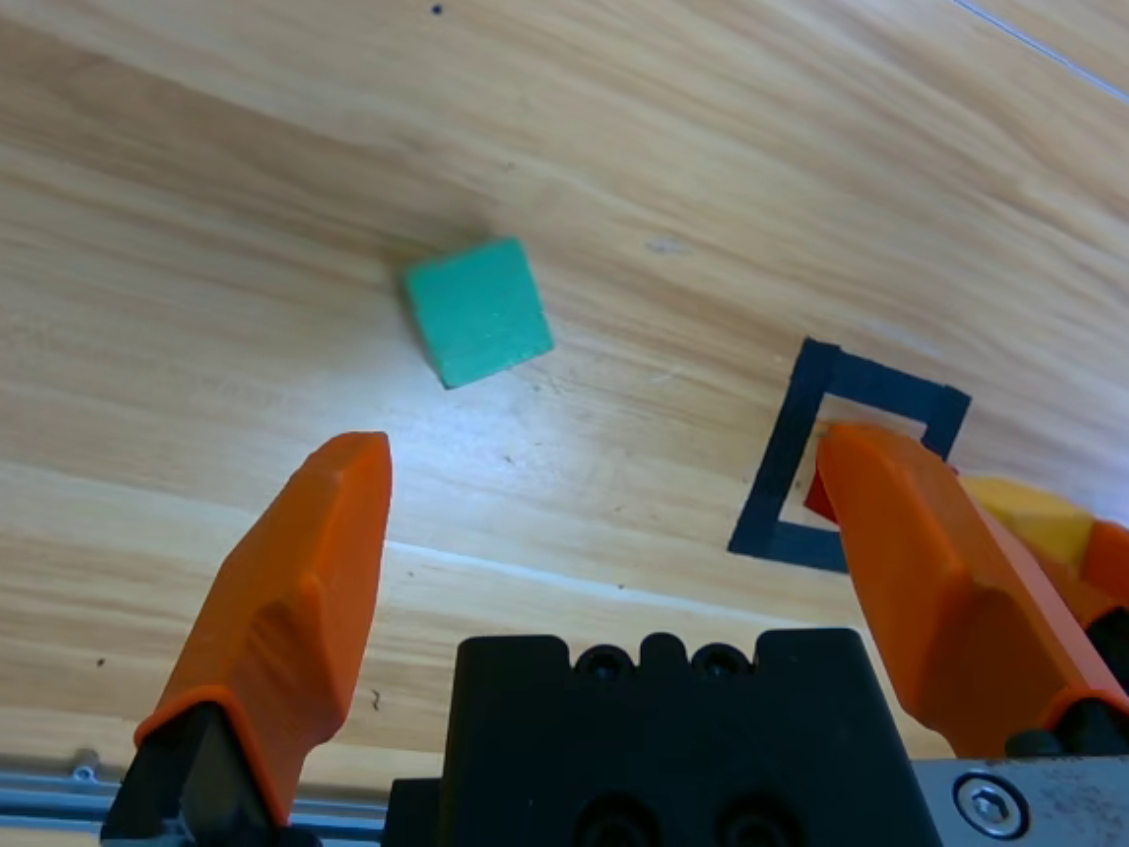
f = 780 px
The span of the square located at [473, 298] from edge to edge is 4.0 cm.
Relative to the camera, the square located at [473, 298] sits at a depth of 25.6 cm.
